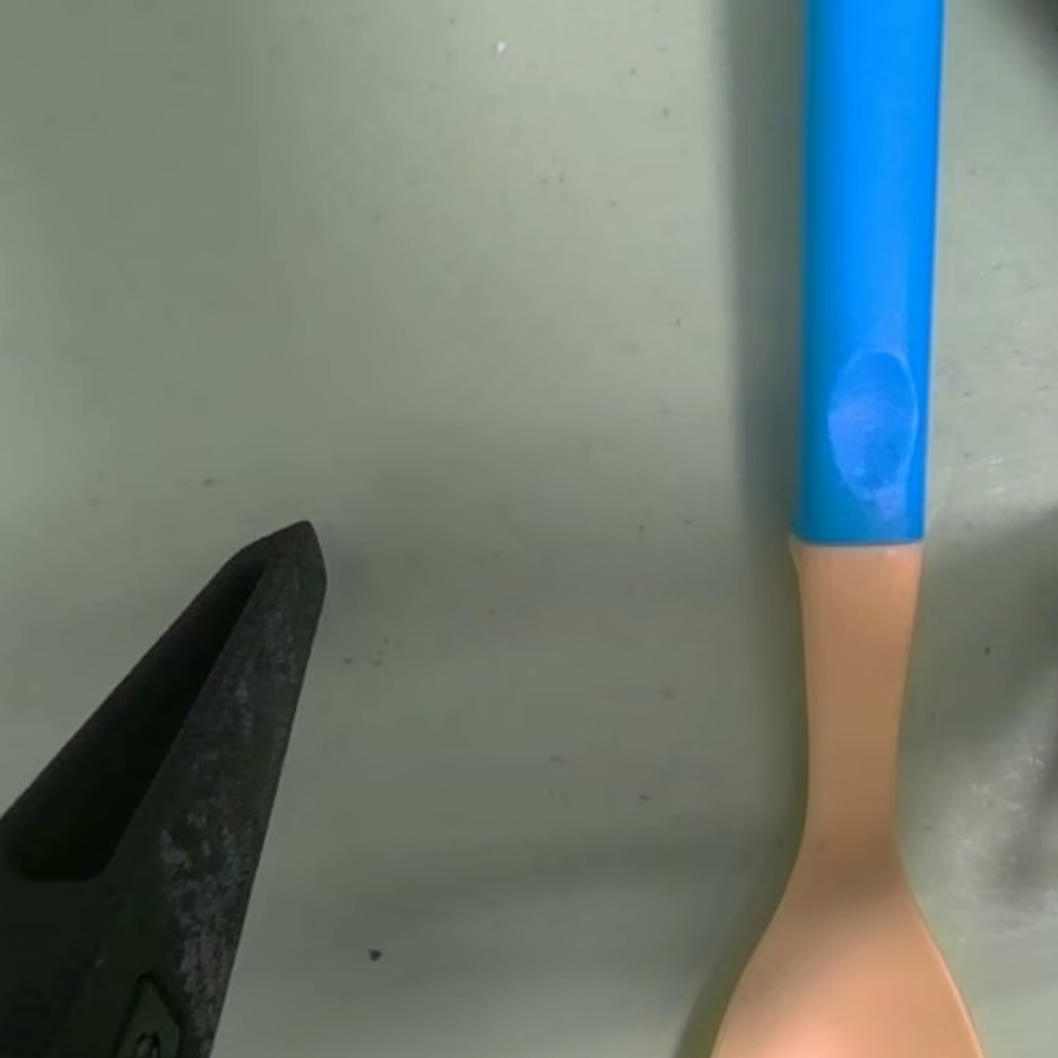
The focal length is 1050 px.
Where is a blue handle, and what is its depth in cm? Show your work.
Pixel: (870, 119)
Opposite edges: (804, 269), (931, 273)
Size in the image = sqrt((931 - 804)^2 + (273 - 269)^2) = 127 px
Physical size: about 1.4 cm
Distance = focal length * physical size / size in the image = 1050 * 1.4 / 127 = 11.6 cm
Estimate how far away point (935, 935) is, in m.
0.14
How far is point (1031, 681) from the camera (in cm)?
13.3
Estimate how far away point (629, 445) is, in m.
0.13
